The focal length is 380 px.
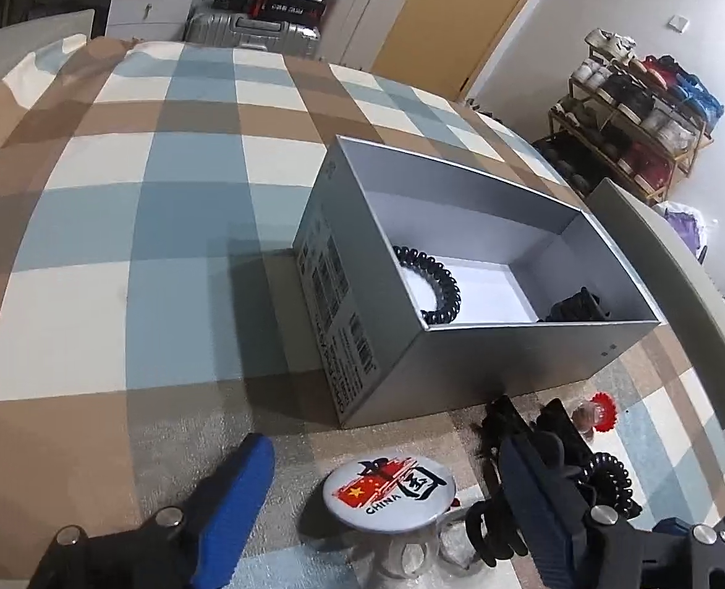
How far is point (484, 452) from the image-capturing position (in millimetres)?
150

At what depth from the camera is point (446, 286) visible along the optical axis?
0.202 meters

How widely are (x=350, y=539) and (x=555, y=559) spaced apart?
0.236 feet

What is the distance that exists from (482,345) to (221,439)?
3.57 inches

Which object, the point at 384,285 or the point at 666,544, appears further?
the point at 384,285

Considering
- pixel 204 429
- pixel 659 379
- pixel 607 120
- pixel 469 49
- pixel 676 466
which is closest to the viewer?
pixel 204 429

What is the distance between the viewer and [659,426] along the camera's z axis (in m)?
0.219

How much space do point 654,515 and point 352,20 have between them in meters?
1.705

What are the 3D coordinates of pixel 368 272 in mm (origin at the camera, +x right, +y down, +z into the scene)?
(2, -7, 116)

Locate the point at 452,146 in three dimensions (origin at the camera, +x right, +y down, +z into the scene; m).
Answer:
(0.095, -0.165, 0.389)

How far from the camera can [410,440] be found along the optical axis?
0.464 feet

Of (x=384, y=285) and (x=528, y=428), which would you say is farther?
(x=528, y=428)

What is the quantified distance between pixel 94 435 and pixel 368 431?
102 mm

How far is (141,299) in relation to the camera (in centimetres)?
13.8

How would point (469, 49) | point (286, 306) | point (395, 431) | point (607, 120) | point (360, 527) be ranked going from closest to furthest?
point (360, 527)
point (395, 431)
point (286, 306)
point (607, 120)
point (469, 49)

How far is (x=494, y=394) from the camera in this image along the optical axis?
0.161 m

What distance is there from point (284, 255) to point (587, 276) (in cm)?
18.9

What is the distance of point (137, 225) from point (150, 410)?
96 millimetres

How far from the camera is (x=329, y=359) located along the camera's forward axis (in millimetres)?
142

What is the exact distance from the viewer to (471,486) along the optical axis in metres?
0.137

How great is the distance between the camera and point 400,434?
14.2 centimetres

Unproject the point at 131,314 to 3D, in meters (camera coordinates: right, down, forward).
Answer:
(-0.092, 0.005, 0.132)

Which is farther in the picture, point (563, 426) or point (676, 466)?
point (676, 466)
